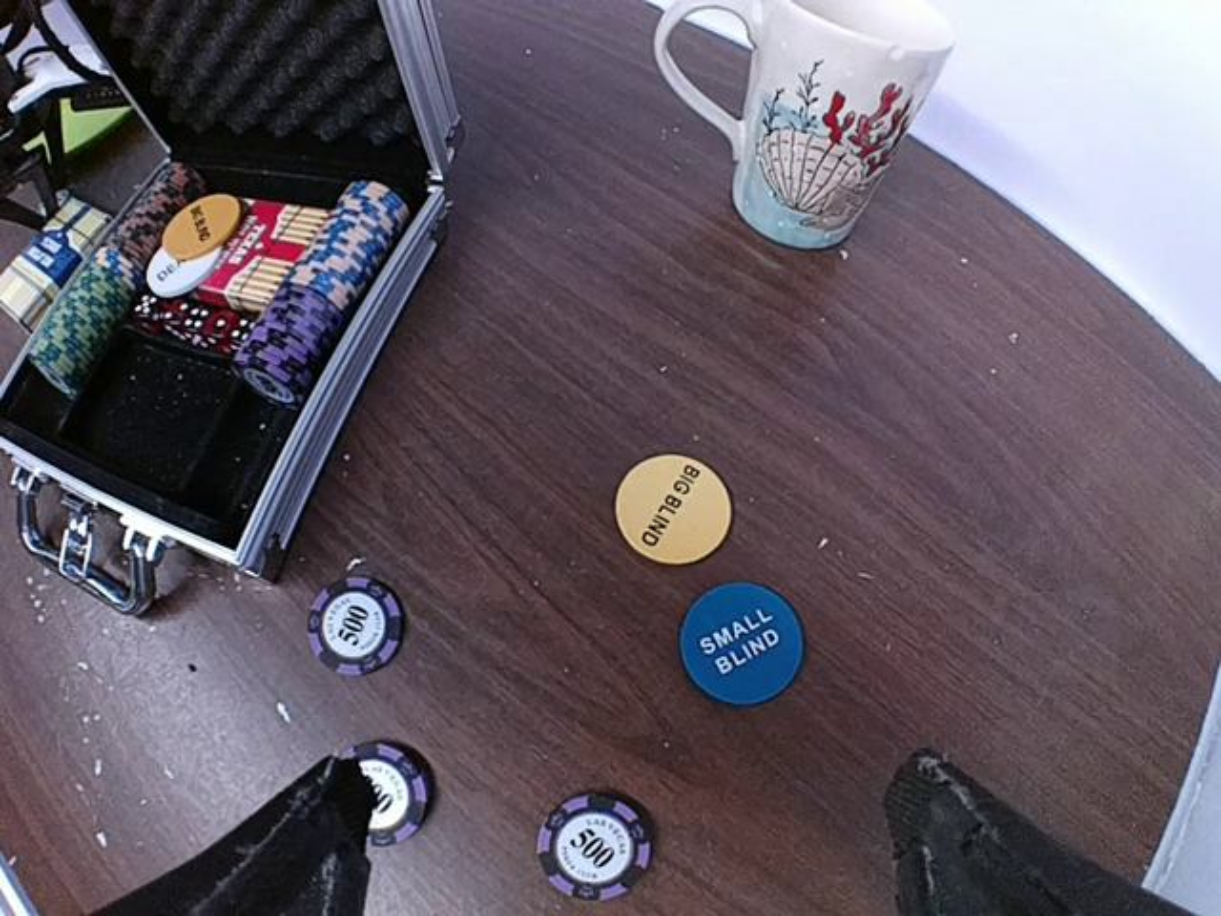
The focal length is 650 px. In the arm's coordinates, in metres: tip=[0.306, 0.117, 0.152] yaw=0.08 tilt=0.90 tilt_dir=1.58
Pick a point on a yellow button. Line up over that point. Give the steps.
Yellow button: at (672, 500)
Going straight down, the gripper lands at: (597, 783)
Gap right in the picture ≈ 0.030 m
Gap up in the picture ≈ 0.112 m
Picture right, in the arm's axes = (cos(yaw), sin(yaw)) = (cos(0.08), sin(0.08)) = (0.997, 0.080)
Picture up, in the arm's axes = (-sin(yaw), cos(yaw)) = (-0.080, 0.997)
Move = gap right * picture right + gap up * picture up = 0.030 * (0.997, 0.080) + 0.112 * (-0.080, 0.997) = (0.021, 0.114) m
Goal = tip + move = (0.306, 0.117) + (0.021, 0.114) = (0.327, 0.231) m
Length of the move = sqrt(0.021^2 + 0.114^2) = 0.116 m
Lined up already (within 0.02 m)? 0.116 >= 0.02, so no
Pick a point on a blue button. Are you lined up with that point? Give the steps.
Blue button: at (745, 647)
Going straight down, the gripper lands at: (597, 783)
Gap right in the picture ≈ 0.057 m
Gap up in the picture ≈ 0.051 m
Picture right, in the arm's axes = (cos(yaw), sin(yaw)) = (cos(0.08), sin(0.08)) = (0.997, 0.080)
Picture up, in the arm's axes = (-sin(yaw), cos(yaw)) = (-0.080, 0.997)
Move = gap right * picture right + gap up * picture up = 0.057 * (0.997, 0.080) + 0.051 * (-0.080, 0.997) = (0.053, 0.055) m
Goal = tip + move = (0.306, 0.117) + (0.053, 0.055) = (0.359, 0.172) m
Length of the move = sqrt(0.053^2 + 0.055^2) = 0.076 m
Lined up (within 0.02 m)? 0.076 >= 0.02, so no
